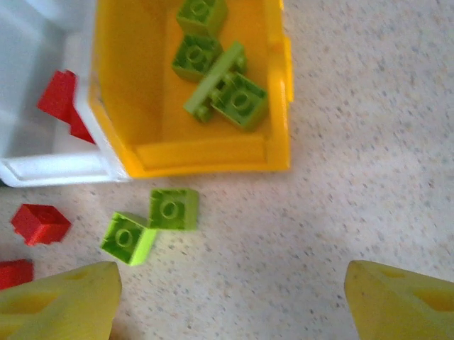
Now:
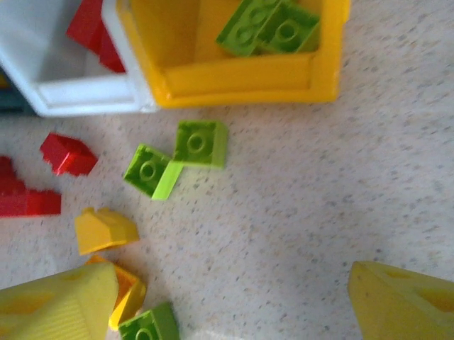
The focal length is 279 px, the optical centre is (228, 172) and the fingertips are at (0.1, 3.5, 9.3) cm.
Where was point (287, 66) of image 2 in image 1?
[245, 144]
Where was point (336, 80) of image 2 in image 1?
[288, 152]
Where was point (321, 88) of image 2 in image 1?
[276, 160]
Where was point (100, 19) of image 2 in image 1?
[71, 103]
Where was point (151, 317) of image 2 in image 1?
out of view
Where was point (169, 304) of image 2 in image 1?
out of view
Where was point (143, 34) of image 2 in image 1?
[114, 120]
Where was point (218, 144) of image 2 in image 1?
[190, 208]
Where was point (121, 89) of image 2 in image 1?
[94, 163]
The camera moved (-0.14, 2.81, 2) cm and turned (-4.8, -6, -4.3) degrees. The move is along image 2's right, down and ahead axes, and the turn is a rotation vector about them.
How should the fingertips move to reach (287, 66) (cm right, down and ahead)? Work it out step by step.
Match in image 1: (245, 144)
Lens distortion: small
Without the rotation = (245, 144) rotated by (4.8, 6, 4.3) degrees = (278, 122)
Disparity in y = 122 - 66 = 56 px
Pixels from centre = 122 - 172 = -50 px
Depth = (focal length * move down - pixels from centre * move ahead) / disparity = (279 * 2.81 - (-50) * 2) / 56 = (783.99 - (-100)) / 56 = 883.99 / 56 = 15.8 cm
Right of the camera = (x - centre x) * depth / focal length = (287 - 228) * 15.8 / 279 = 3.3 cm
Down from the camera = (y - centre y) * depth / focal length = (66 - 172) * 15.8 / 279 = -6.0 cm
From the fingertips = (right, down, depth) - fingertips = (3.3, -6.0, 15.8) - (0.1, 3.5, 9.3) = (3.2, -9.5, 6.5) cm
Between the fingers? no
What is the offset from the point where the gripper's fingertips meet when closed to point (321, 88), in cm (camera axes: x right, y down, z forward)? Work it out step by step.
Match in image 1: (276, 160)
Lens distortion: small
Without the rotation = (276, 160) rotated by (4.8, 6, 4.3) degrees = (309, 141)
Disparity in y = 141 - 88 = 53 px
Pixels from centre = 141 - 172 = -31 px
Depth = (focal length * move down - pixels from centre * move ahead) / disparity = (279 * 2.81 - (-31) * 2) / 53 = (783.99 - (-62)) / 53 = 845.99 / 53 = 16.0 cm
Right of the camera = (x - centre x) * depth / focal length = (321 - 228) * 16.0 / 279 = 5.3 cm
Down from the camera = (y - centre y) * depth / focal length = (88 - 172) * 16.0 / 279 = -4.8 cm
From the fingertips = (right, down, depth) - fingertips = (5.3, -4.8, 16.0) - (0.1, 3.5, 9.3) = (5.2, -8.3, 6.7) cm
Between the fingers? no
